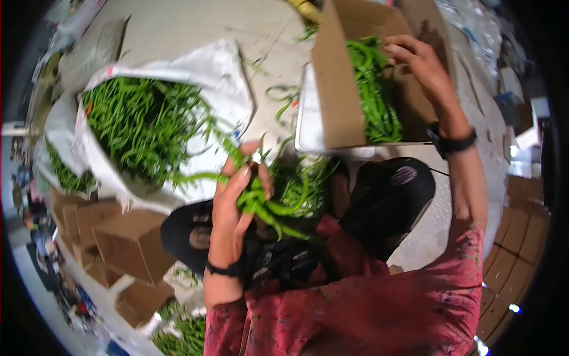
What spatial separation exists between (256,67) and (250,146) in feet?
1.831

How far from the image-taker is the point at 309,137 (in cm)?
59.7

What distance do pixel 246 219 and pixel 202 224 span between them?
9.5 centimetres

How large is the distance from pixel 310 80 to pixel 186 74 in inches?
17.07

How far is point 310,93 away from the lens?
0.585 m

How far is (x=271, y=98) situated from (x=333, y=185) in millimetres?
415

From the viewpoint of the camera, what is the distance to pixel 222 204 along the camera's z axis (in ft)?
0.787

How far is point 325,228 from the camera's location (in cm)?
44.8

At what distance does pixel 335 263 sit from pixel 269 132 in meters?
0.523

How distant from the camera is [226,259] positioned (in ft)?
0.900

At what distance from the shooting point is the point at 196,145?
693mm

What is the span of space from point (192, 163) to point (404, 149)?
894mm

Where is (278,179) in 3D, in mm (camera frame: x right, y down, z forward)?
(2, 45, 690)

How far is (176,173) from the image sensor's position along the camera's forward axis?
69.4 centimetres

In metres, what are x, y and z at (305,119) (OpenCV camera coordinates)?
(0.092, -0.162, 0.595)

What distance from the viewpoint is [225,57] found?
0.589m

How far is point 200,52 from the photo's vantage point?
55.7 cm

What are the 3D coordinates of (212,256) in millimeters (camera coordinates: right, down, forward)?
(-113, 154, 274)
